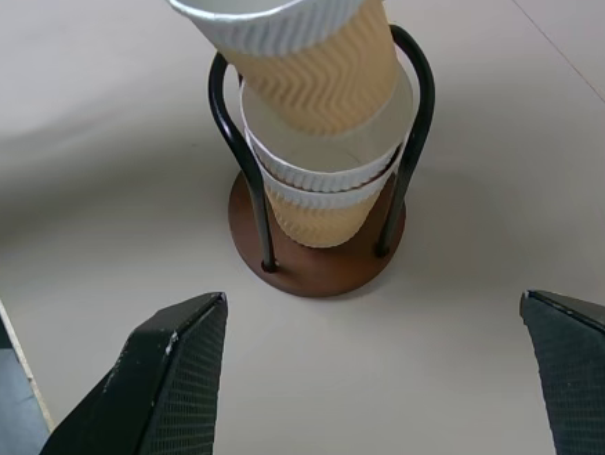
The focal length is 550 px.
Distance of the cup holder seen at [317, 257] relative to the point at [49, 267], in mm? Looks like 160 mm.
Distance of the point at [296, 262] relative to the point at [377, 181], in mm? Looks like 101 mm.
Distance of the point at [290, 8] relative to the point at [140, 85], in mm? Looks like 266 mm.
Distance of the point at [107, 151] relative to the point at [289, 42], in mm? Looks like 245 mm.
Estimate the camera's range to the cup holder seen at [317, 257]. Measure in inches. About 12.6 in.
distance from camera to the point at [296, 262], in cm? I'd estimate 31.8 cm.
